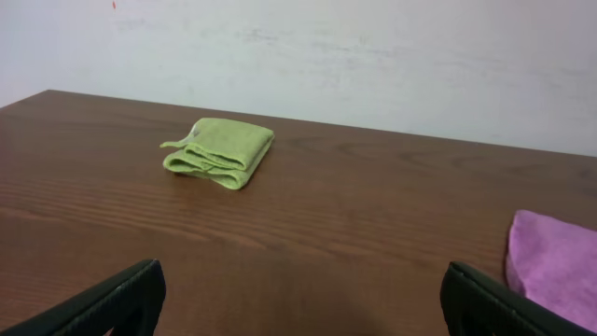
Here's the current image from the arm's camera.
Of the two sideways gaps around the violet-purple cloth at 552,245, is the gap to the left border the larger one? yes
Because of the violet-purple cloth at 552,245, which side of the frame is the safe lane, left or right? left
